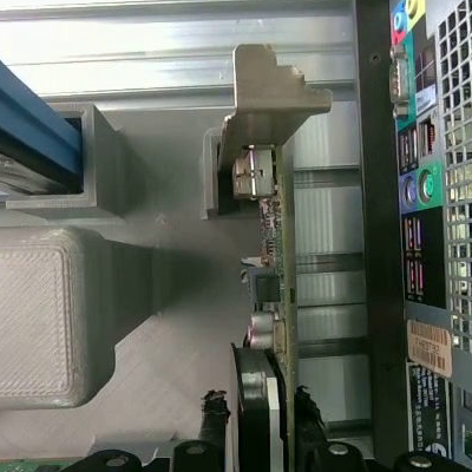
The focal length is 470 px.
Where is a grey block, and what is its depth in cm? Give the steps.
Pixel: (2, 316)
Edge pixels: (30, 226), (39, 409)
Size in the image = √((39 - 30)² + (409 - 226)²) = 183 px
Physical size ≈ 2.8 cm
Distance = focal length · physical size / size in the image = 470 · 2.8 / 183 = 7.2 cm
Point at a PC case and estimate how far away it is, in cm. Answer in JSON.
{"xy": [427, 221], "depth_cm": 17.6}
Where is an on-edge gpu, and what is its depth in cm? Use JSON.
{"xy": [279, 328], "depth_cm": 13.8}
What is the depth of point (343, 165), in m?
0.21
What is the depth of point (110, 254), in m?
0.09
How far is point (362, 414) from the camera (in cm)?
21.8
